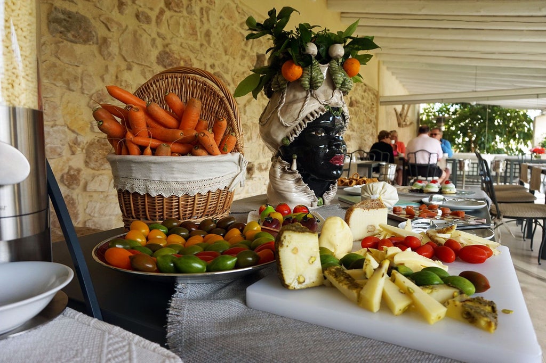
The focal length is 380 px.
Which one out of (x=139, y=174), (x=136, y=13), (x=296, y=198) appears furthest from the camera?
(x=136, y=13)

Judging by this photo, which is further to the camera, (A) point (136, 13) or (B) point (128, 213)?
(A) point (136, 13)

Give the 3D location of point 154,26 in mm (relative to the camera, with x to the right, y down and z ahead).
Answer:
(-910, -1194, 2924)

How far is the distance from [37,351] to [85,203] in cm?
228

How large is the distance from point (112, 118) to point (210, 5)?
2.79 meters

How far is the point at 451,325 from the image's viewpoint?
474 millimetres

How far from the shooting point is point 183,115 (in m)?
1.19

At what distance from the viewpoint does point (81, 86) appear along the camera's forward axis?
237cm

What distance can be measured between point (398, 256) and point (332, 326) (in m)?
0.17

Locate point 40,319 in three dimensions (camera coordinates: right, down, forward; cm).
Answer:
(-29, 17, 47)

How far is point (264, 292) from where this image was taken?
1.92 feet

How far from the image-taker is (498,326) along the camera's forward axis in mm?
482

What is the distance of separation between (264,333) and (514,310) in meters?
0.35

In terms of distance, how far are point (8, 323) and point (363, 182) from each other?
1.86 meters

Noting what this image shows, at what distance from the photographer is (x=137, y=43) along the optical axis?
279cm

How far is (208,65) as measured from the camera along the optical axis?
354 centimetres

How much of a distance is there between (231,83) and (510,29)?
4.90 metres

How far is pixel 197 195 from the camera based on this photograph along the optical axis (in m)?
1.08

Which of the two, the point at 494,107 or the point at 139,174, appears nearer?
the point at 139,174

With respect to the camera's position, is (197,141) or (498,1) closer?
(197,141)

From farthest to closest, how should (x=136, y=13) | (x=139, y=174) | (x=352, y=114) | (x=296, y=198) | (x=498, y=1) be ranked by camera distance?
(x=352, y=114) → (x=498, y=1) → (x=136, y=13) → (x=296, y=198) → (x=139, y=174)

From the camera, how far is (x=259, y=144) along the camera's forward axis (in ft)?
14.5

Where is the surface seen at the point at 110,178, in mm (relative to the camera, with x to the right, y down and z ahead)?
(-1109, -24, 2590)
